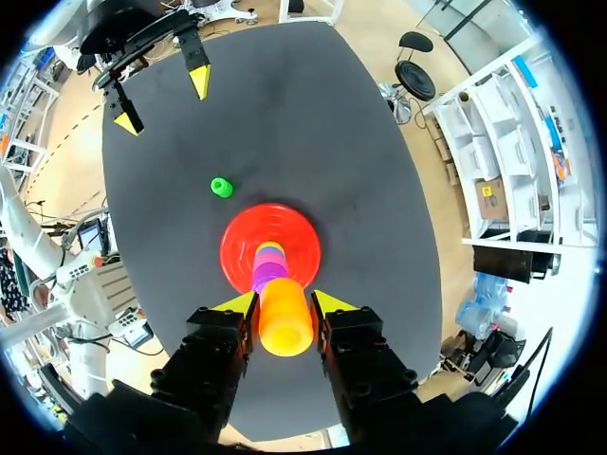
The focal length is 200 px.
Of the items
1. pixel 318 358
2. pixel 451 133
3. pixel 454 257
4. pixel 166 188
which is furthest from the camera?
pixel 454 257

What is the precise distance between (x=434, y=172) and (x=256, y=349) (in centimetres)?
151.9

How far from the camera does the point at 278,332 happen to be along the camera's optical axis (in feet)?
0.28

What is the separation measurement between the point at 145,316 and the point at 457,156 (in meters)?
1.76

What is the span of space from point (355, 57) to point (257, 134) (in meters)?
0.34

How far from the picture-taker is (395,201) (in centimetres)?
36.7

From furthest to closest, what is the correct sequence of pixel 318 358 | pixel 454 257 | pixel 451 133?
1. pixel 454 257
2. pixel 451 133
3. pixel 318 358

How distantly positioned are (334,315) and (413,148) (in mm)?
1461

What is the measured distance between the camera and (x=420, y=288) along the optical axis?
1.231 feet

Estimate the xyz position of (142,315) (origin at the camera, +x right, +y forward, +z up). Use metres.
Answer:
(-0.444, 0.425, -0.280)

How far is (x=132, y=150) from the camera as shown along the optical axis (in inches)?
12.39

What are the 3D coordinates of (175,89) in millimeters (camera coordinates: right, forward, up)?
(-261, 323, 298)

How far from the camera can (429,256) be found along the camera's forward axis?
377 millimetres

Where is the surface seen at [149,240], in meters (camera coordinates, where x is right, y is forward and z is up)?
(-0.280, 0.322, -0.037)

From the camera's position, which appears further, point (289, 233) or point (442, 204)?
point (442, 204)

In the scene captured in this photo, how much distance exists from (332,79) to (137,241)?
54.0 cm

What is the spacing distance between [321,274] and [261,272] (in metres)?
0.21

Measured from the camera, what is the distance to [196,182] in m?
0.33

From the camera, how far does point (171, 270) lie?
0.33 m

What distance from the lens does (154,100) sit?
1.042 ft

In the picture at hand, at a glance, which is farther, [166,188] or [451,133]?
[451,133]

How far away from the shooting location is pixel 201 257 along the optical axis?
33.3 centimetres

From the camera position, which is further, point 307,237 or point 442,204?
point 442,204
